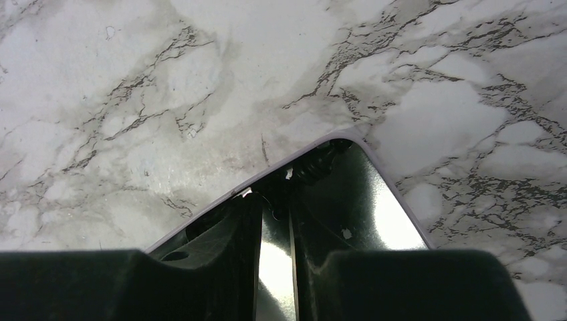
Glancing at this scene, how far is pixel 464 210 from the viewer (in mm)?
138

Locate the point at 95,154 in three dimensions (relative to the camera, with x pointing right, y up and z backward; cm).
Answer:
(-11.9, 0.5, -18.0)

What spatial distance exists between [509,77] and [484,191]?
5.2 cm

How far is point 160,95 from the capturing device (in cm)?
16.5

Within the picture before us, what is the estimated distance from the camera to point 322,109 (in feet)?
0.481

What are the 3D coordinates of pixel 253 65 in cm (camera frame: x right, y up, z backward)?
(-1.7, 5.1, -15.2)

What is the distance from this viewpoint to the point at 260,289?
0.163 meters

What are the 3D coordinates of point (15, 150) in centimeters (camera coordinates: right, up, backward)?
(-18.2, 0.8, -19.3)

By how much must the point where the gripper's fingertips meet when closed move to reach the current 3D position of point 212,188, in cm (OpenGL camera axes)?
(-3.6, 0.4, -1.6)

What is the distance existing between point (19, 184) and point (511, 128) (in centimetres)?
29.3

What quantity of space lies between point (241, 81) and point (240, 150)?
3.6 cm

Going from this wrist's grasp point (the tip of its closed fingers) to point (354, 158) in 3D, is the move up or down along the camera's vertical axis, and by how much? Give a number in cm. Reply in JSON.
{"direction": "up", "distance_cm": 2.1}

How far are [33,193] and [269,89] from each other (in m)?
0.179

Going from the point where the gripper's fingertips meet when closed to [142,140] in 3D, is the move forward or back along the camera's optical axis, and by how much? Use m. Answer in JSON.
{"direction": "forward", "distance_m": 0.022}

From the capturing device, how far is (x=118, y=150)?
6.92 inches

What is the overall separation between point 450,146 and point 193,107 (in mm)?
133

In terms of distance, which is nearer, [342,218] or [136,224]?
[342,218]

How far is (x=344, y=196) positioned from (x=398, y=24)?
0.281 ft

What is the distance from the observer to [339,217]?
0.148 meters

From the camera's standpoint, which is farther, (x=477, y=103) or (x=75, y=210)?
(x=75, y=210)

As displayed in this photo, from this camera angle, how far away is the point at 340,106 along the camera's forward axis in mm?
145

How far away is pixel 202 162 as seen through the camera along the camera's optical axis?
0.165 meters

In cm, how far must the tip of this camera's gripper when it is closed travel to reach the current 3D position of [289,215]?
1.2

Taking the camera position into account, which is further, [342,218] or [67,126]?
[67,126]

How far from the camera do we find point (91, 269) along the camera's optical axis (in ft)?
0.107
